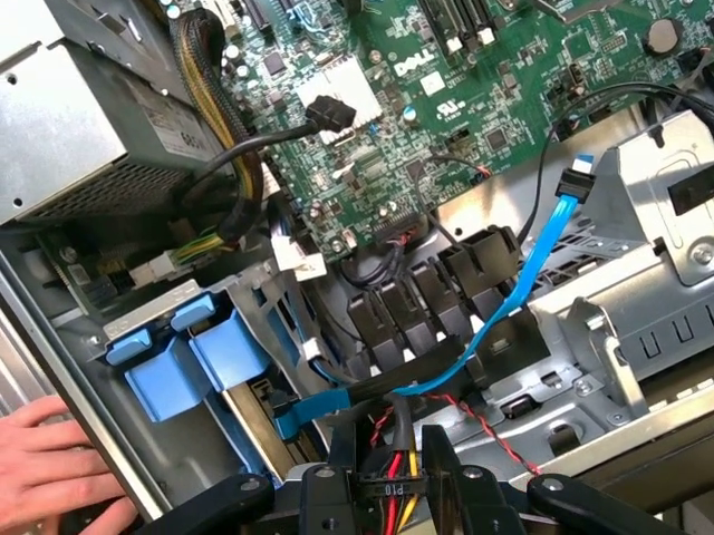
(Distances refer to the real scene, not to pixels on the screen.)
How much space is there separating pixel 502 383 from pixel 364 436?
0.270 ft

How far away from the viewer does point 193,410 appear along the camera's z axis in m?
0.237

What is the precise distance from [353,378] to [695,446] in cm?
15.3

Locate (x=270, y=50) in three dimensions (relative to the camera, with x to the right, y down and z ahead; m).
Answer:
(-0.057, -0.149, 0.292)

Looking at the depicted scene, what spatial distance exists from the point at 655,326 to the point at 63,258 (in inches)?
11.67

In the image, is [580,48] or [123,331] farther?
[580,48]

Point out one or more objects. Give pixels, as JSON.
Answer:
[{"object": "black power plug", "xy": [392, 487]}]

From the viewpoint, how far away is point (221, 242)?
243mm

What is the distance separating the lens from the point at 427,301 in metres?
0.242

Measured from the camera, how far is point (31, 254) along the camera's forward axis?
182 millimetres

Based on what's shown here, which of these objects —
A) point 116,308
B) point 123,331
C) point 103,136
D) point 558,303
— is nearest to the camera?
point 103,136

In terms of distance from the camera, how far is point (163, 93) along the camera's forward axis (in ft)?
0.750

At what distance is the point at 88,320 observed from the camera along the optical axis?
0.192 meters

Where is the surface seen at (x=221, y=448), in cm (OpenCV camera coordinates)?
(-7.6, 9.9, 24.7)

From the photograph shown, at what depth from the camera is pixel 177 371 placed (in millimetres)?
183

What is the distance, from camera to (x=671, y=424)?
17.2cm

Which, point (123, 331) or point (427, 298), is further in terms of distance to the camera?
point (427, 298)

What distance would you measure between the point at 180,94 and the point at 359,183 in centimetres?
12.5
